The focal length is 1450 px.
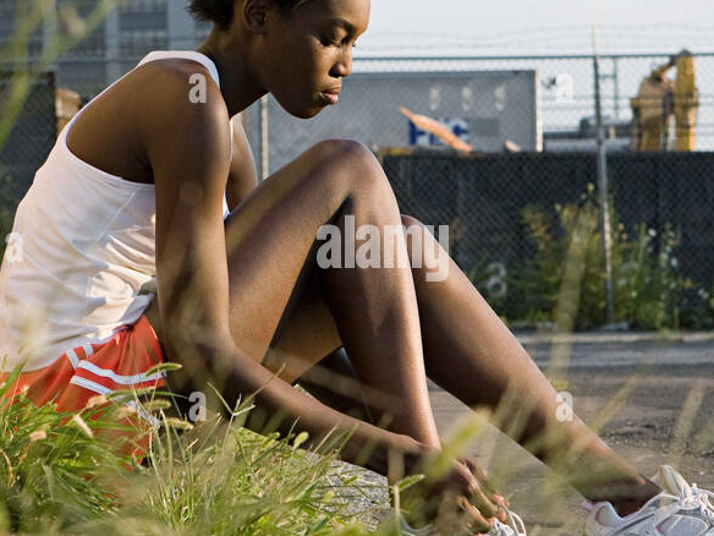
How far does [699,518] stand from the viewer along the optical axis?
2.73 m

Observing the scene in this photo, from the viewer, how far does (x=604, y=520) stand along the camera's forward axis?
9.02 ft

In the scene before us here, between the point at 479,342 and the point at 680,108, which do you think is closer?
the point at 479,342

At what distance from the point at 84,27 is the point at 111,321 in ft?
4.79

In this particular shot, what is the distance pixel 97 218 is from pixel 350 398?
1.87 feet

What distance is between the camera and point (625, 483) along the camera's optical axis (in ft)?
9.06

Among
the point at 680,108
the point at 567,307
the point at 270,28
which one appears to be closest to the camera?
the point at 567,307

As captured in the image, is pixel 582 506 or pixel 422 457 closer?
pixel 422 457

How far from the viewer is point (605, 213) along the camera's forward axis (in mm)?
12956

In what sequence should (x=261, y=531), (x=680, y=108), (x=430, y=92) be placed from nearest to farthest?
(x=261, y=531)
(x=680, y=108)
(x=430, y=92)

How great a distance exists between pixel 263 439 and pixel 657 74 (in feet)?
52.4

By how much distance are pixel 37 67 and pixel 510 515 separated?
1249mm

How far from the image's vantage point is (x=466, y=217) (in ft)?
48.5

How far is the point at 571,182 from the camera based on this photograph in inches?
586

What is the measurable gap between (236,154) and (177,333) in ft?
2.86

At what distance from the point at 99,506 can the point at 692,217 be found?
13.7 meters

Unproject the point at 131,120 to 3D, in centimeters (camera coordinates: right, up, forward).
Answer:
(-40, 26, 255)

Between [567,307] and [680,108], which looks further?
[680,108]

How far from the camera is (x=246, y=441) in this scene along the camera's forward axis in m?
2.52

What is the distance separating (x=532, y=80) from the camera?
26155 millimetres

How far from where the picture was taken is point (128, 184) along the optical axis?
2602 mm

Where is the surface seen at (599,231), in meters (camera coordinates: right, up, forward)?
(2.30, 0.34, 13.68)

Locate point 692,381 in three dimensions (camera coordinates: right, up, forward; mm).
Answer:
(1708, -576, 7314)
